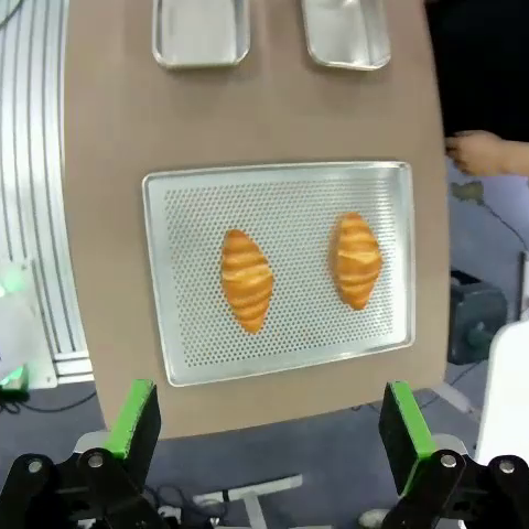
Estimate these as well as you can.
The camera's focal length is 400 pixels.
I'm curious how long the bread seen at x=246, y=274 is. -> 132 mm
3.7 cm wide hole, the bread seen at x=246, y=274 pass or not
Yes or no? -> no
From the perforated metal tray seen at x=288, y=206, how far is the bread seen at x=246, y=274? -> 122 mm
